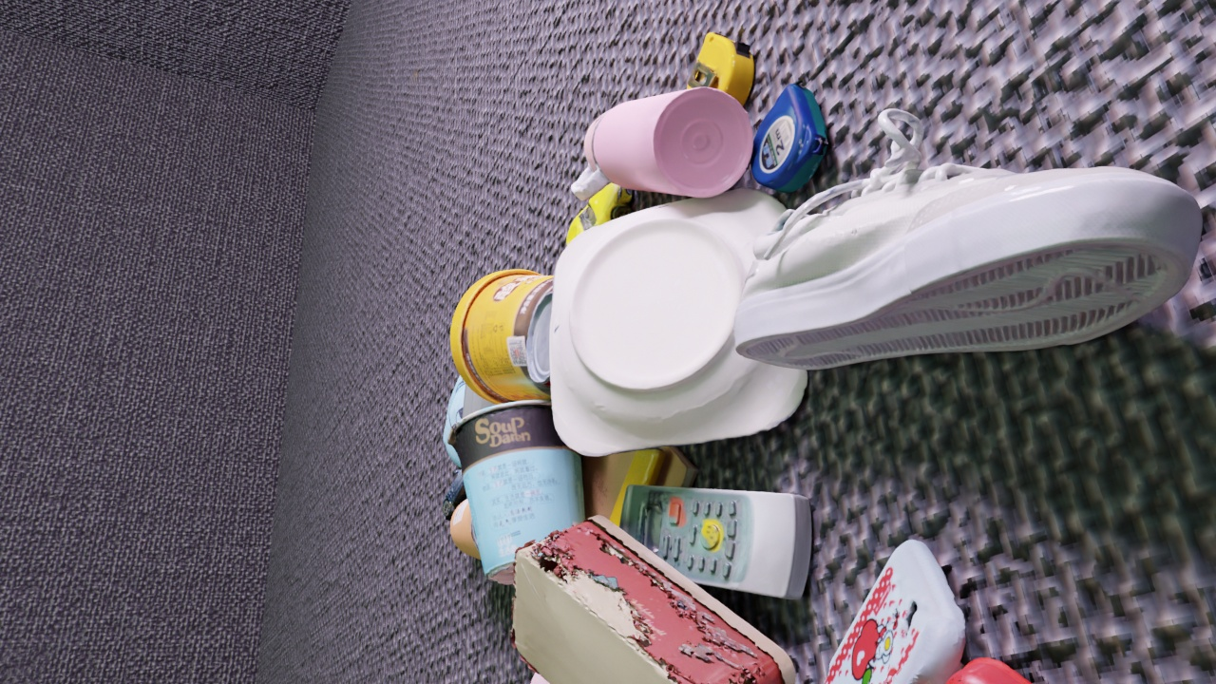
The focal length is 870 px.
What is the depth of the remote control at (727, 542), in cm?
50.9
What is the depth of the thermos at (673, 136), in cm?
61.2
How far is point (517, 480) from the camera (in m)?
0.63
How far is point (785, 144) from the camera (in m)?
0.51
